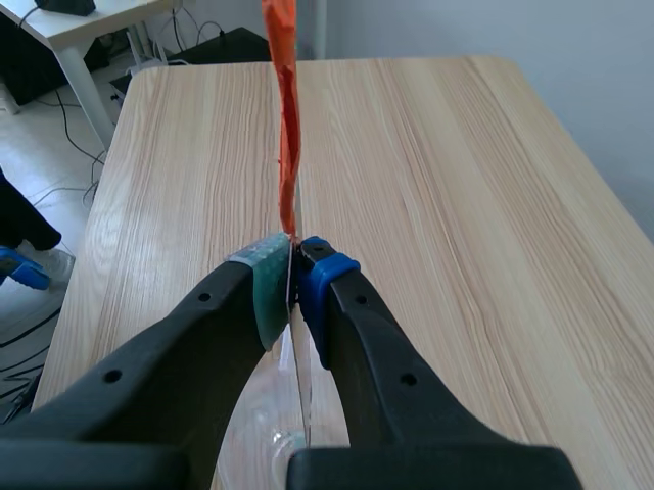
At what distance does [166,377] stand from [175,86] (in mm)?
606

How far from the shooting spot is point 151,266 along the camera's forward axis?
0.391 m

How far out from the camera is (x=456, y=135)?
0.527 metres

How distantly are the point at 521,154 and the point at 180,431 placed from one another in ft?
1.746

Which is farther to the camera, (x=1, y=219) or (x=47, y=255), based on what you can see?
(x=47, y=255)

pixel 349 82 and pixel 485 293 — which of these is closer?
pixel 485 293

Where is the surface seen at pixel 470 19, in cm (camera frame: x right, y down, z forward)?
(29.4, -48.0, 85.0)

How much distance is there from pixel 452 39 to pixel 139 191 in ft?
2.564

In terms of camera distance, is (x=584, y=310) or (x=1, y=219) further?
(x=1, y=219)

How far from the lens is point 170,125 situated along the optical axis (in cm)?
52.5

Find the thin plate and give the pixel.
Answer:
(302, 377)

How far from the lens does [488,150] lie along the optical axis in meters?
0.510

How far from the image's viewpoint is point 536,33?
77.0cm

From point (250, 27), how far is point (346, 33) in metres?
0.332

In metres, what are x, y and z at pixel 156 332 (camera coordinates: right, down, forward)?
(-0.033, 0.017, 0.075)

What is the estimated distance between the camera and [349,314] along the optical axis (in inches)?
3.31

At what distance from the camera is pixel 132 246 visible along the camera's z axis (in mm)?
405

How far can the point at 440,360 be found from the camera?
1.124ft
